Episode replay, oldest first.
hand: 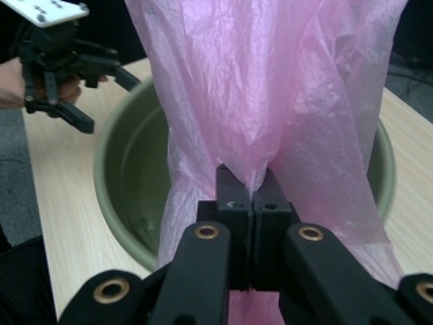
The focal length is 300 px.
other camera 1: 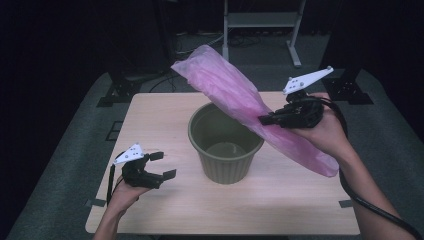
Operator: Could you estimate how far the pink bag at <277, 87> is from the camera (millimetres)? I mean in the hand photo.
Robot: 96 mm
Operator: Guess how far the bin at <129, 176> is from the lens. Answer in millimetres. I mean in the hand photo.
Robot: 247 mm
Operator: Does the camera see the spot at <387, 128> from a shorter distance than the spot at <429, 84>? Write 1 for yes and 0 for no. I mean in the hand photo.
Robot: 1
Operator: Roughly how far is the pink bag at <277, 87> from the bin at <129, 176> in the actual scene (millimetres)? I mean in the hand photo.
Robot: 181 mm
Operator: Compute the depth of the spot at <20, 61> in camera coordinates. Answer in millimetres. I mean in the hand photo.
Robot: 326 mm
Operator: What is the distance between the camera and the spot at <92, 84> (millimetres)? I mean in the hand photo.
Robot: 381 mm
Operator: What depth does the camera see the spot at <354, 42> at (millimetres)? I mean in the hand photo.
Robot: 104 mm
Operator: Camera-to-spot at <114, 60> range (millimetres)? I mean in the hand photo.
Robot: 383 mm
